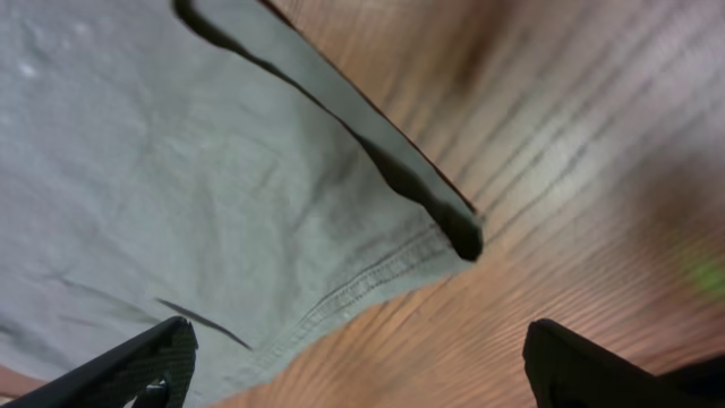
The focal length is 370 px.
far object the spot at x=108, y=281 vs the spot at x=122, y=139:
The spot at x=108, y=281
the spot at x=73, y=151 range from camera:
17.7 centimetres
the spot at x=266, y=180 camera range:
16.3 centimetres
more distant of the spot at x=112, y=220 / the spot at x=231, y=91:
The spot at x=112, y=220
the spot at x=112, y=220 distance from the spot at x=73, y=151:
4.5 centimetres
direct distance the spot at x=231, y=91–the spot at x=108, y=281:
19.2 centimetres
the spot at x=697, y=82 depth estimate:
10.6 centimetres
